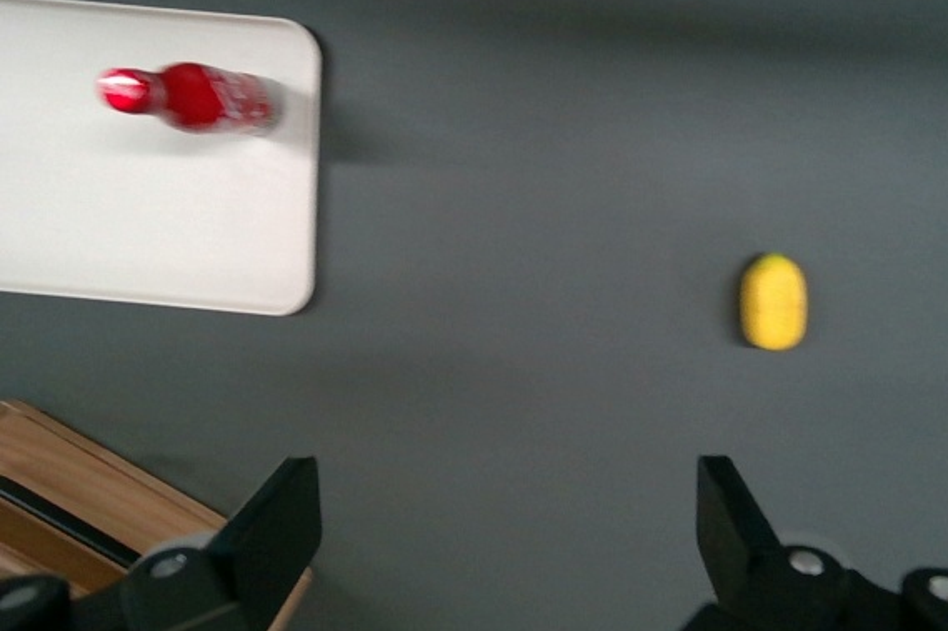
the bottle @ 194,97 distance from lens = 17.6 in
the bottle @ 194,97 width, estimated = 1.8 in
